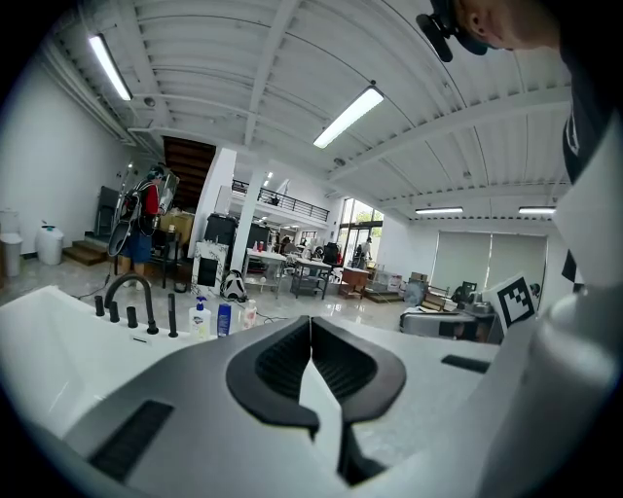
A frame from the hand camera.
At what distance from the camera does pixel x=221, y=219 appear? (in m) The depth is 2.569 metres.
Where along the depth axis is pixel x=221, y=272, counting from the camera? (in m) Somewhere near 2.049 metres.
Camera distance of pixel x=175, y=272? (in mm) The depth is 2038 millimetres.
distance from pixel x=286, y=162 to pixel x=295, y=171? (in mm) Close to 317 millimetres.
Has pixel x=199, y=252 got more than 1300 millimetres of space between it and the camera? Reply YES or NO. YES
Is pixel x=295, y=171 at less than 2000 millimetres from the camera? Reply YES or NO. NO
